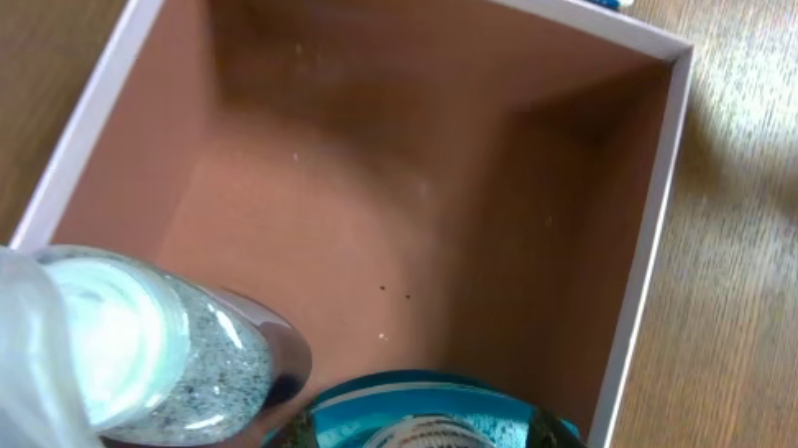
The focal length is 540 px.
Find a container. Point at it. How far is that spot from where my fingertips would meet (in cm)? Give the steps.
Where the fingertips would meet: at (421, 439), depth ≈ 9.5 cm
Container: at (368, 141), depth ≈ 27.2 cm
Forward = object depth - fingertip depth = 27.2 - 9.5 = 17.7 cm
Right of the fingertips ≈ -2.9 cm
Down from the fingertips ≈ -8.9 cm
Total distance = √(forward² + right² + down²) = √(17.7² + (-2.9)² + (-8.9)²) = 20.0 cm
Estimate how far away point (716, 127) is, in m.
0.286
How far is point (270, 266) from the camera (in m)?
0.257
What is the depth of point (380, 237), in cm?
26.4
